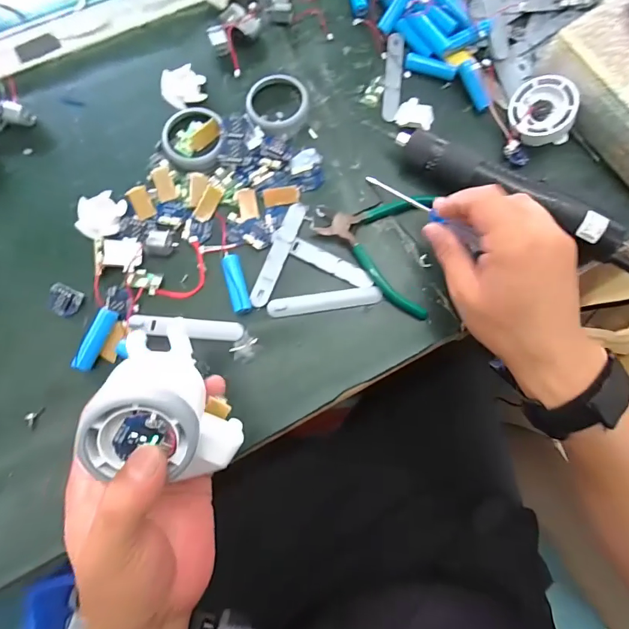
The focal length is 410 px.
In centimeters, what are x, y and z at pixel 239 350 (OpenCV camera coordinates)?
(-6.0, 2.8, 33.8)

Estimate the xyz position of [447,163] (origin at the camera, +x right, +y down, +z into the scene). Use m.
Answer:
(0.114, -0.130, 0.332)

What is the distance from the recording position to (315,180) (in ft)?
1.18

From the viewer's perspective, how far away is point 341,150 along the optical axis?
1.194ft

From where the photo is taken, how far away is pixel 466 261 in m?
0.29

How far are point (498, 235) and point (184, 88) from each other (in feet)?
1.01

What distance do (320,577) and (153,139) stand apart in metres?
0.47

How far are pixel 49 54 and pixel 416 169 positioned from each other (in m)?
0.36

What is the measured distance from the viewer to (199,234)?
35.3cm

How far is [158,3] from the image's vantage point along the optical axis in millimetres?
388

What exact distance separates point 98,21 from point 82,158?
151mm

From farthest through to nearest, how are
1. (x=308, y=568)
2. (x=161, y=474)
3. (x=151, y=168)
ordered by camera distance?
(x=308, y=568)
(x=151, y=168)
(x=161, y=474)

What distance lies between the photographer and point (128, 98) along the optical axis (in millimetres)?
380

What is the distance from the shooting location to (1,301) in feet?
1.14

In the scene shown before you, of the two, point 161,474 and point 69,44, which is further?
point 69,44

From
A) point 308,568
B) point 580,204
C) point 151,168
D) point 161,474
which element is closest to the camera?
point 161,474

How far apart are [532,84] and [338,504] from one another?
467 mm

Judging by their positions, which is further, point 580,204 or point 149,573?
point 580,204

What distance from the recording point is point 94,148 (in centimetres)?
36.6

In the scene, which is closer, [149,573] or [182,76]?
[149,573]

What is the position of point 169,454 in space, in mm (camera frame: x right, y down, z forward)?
(-76, 73, 225)

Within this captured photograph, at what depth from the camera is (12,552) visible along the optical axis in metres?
0.32

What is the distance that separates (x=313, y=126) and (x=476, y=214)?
186 millimetres
